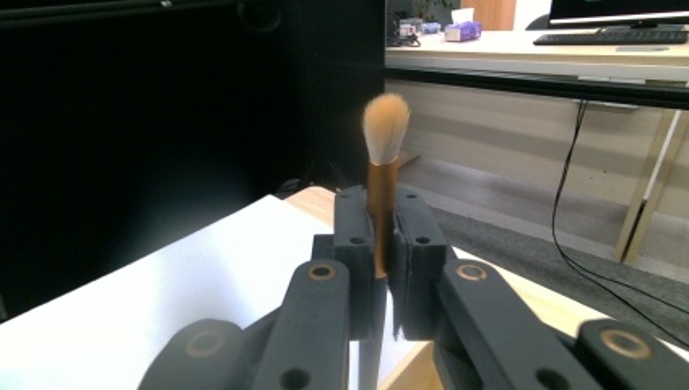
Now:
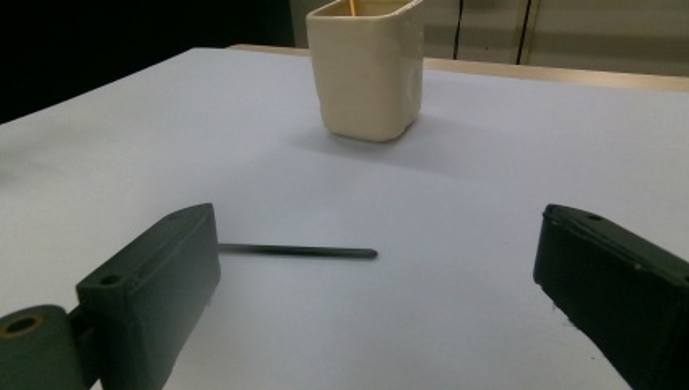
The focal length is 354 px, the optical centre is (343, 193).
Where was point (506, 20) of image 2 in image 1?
[636, 146]
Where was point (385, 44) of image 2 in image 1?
out of view
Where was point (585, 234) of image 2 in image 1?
on the gripper
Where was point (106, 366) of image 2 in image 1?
on the gripper
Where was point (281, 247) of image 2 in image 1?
out of view
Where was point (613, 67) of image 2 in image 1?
out of view
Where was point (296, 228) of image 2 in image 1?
out of view
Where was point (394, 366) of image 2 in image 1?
out of view
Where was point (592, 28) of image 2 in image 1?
out of view
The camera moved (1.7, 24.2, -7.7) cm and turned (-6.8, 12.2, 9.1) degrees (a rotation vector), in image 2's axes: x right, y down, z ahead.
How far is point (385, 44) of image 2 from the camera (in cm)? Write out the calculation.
Match in image 1: out of view, so can't triangulate
Depth ≈ 26.8 cm
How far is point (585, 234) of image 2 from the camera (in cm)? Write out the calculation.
Match in image 1: it moves with the camera, so can't triangulate
Depth ≈ 7.4 cm
